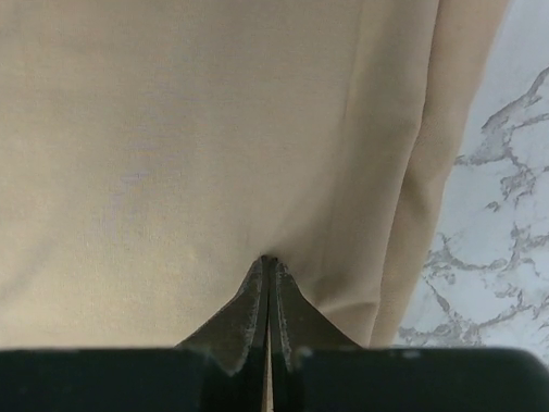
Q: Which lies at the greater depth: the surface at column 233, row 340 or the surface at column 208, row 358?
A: The surface at column 233, row 340
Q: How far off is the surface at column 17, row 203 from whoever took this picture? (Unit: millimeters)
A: 147 mm
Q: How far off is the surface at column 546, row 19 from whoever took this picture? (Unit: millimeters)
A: 122 mm
